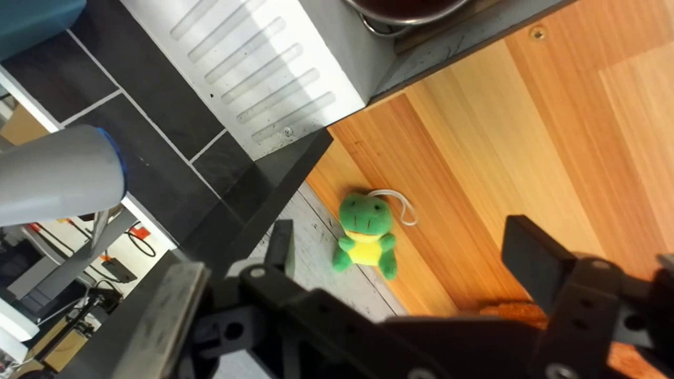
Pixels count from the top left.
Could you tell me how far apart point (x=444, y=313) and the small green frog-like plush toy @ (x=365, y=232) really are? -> Roughly 13.1 centimetres
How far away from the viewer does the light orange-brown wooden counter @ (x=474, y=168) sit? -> Roughly 24.6 centimetres
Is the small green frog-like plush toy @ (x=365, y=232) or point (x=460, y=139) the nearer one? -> Point (x=460, y=139)
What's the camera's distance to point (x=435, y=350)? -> Roughly 8.1 centimetres
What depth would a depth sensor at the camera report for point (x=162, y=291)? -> Roughly 10.3 centimetres
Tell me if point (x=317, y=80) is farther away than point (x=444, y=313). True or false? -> False
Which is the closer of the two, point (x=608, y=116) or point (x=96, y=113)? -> Point (x=608, y=116)
